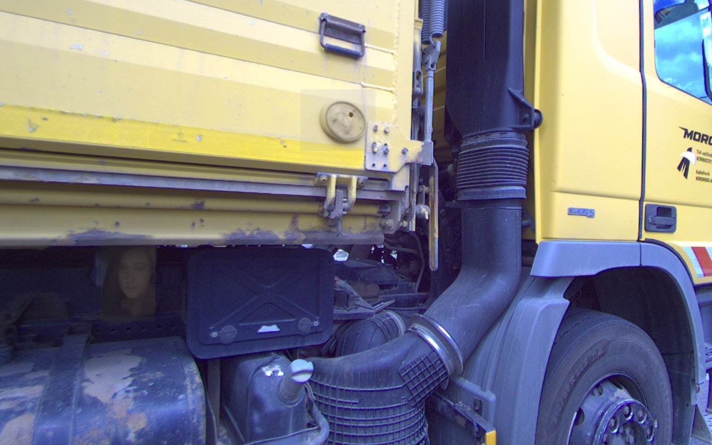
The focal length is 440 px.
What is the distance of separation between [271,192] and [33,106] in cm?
58

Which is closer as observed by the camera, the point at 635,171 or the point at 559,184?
the point at 559,184

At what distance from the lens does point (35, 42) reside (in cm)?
109

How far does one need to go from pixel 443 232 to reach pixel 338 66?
1048mm

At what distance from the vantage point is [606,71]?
150cm

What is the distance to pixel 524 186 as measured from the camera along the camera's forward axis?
1.69 metres

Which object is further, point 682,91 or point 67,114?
point 682,91

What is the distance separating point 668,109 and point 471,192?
112 cm

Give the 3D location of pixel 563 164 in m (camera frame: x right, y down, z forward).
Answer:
(0.68, -0.18, 1.41)

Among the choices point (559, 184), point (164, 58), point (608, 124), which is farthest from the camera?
point (608, 124)

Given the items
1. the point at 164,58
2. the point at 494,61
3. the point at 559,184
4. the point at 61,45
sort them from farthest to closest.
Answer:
the point at 494,61 > the point at 559,184 > the point at 164,58 > the point at 61,45

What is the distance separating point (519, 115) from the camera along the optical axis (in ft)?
5.10

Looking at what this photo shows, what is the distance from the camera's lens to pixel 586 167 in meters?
1.53

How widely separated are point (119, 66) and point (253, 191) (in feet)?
1.67

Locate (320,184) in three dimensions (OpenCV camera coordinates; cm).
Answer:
(-10, -11, 128)

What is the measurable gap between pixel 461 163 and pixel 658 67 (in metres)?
1.00

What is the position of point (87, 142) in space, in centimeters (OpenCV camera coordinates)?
(-67, -19, 114)

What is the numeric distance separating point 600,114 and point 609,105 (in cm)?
4

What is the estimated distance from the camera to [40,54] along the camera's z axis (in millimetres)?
1079

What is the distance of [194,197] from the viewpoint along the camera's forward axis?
1039mm

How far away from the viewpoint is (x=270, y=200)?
113cm

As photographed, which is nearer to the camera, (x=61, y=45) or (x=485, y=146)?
(x=61, y=45)

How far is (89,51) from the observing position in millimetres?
1145
